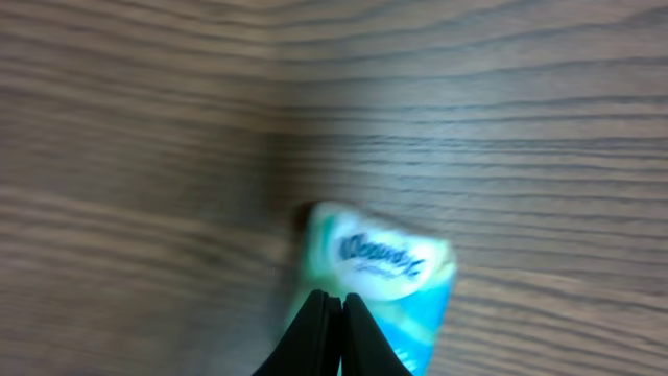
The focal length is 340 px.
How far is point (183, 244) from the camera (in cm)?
14.3
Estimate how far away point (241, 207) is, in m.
0.142
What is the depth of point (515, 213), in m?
0.142
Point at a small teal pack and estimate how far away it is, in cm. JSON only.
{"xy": [374, 259], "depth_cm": 11.2}
